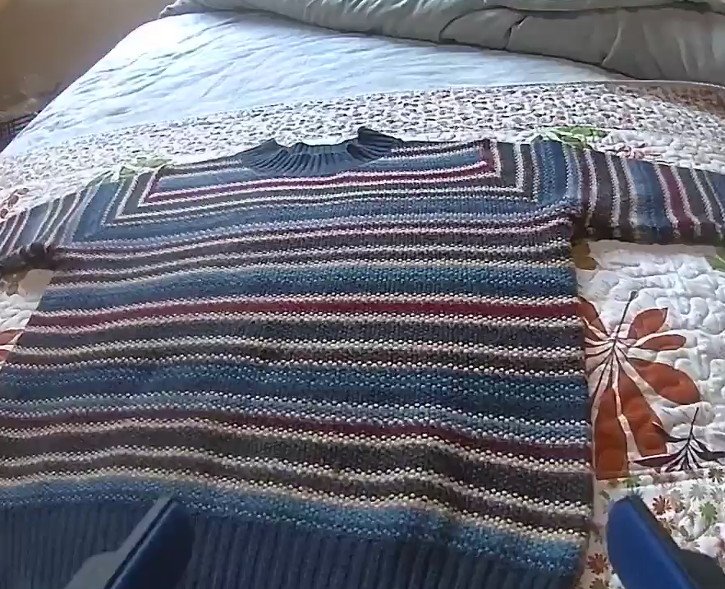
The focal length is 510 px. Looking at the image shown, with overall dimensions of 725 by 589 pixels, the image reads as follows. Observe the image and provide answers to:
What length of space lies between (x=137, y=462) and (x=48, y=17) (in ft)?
8.375

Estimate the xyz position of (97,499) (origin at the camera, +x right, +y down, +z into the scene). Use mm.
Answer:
(-189, 135, 297)

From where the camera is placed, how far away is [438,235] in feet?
1.455

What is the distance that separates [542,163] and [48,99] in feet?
7.625

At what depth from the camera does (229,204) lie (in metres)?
0.535

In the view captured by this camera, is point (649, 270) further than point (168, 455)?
Yes

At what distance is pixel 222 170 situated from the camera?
602 millimetres

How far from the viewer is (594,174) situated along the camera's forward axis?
1.618 feet

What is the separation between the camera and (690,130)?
583 mm

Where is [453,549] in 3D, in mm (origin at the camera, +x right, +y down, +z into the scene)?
(51, 144, 257)

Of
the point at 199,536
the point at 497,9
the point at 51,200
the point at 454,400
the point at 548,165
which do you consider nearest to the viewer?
the point at 199,536

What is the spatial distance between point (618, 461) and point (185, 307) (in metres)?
0.361

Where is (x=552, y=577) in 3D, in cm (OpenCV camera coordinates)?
(10.4, 15.4, 23.1)

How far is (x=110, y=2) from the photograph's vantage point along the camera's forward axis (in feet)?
6.018

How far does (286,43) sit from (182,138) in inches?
19.21

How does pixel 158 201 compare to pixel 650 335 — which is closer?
pixel 650 335

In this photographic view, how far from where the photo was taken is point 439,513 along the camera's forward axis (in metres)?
0.271

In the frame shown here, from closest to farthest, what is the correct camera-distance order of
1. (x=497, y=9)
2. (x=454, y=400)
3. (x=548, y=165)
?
(x=454, y=400) → (x=548, y=165) → (x=497, y=9)

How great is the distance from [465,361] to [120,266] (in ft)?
1.167

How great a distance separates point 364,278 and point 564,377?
0.586ft

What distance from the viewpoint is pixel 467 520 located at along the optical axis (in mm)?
270

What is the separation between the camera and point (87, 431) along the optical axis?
13.32 inches

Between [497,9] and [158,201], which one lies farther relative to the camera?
[497,9]
